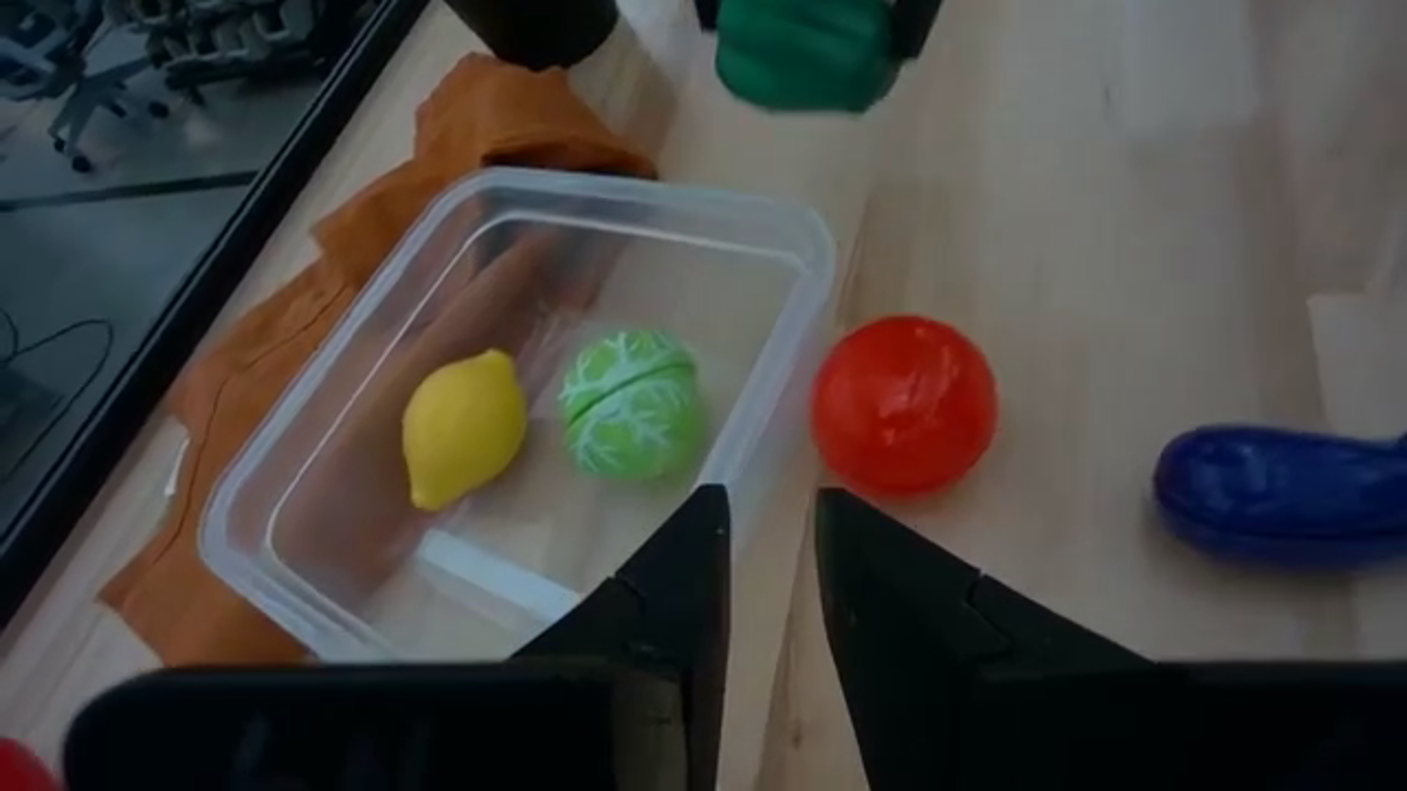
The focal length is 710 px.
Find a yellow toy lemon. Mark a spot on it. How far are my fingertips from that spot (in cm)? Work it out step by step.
Where the fingertips would meet: at (774, 527), depth ≈ 11.0 cm
Yellow toy lemon: at (467, 409), depth ≈ 25.6 cm
Forward = object depth - fingertip depth = 25.6 - 11.0 = 14.6 cm
Right of the fingertips ≈ -9.7 cm
Down from the fingertips ≈ -1.6 cm
Distance = √(forward² + right² + down²) = √(14.6² + (-9.7)² + (-1.6)²) = 17.6 cm
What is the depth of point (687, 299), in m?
0.300
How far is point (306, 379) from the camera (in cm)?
24.8
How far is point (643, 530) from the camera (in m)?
0.250
